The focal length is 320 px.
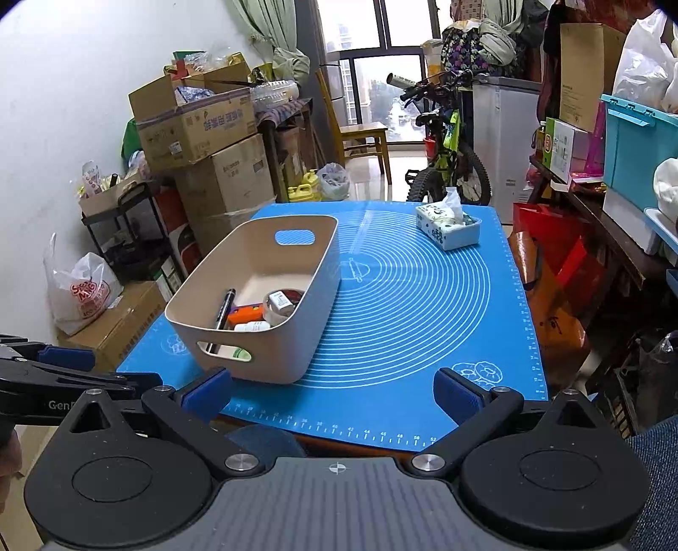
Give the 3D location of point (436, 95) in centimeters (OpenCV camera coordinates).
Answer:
(48.7, -100.6, 128.2)

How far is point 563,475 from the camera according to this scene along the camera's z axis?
0.043 meters

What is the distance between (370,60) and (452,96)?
1959mm

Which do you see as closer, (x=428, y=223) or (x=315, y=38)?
(x=428, y=223)

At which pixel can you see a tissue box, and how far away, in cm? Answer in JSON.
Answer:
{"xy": [447, 225], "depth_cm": 61.3}

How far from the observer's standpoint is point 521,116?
1.170m

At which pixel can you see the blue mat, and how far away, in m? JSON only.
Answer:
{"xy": [407, 297], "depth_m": 0.535}

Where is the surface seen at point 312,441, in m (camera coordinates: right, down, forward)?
(-0.031, 0.173, 0.356)

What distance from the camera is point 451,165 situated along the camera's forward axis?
1.140m

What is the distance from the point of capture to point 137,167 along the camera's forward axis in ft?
3.443

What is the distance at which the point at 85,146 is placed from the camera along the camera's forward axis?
1021 millimetres

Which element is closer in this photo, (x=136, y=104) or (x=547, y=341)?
(x=547, y=341)

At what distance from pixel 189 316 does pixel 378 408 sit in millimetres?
309

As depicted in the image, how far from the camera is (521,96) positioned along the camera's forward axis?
1107mm

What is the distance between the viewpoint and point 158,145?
0.973 m

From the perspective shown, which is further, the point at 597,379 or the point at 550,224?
the point at 550,224

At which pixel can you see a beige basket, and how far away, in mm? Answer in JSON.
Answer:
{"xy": [271, 356], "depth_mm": 371}

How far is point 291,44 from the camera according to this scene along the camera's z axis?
160.1 centimetres

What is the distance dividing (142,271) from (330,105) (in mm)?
1666

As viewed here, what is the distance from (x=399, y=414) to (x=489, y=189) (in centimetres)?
153.5
